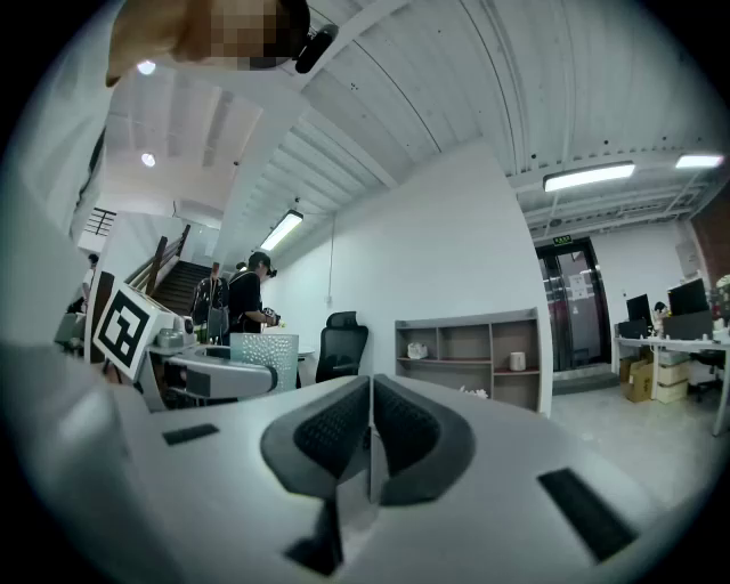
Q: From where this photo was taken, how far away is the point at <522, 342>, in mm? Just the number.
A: 751
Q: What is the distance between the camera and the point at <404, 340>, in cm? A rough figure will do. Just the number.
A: 123
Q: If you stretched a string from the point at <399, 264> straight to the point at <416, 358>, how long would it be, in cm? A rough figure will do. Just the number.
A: 77
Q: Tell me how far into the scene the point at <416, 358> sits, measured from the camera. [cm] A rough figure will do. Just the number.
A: 103
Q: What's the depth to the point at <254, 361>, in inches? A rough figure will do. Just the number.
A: 5
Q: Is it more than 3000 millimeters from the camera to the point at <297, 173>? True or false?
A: false
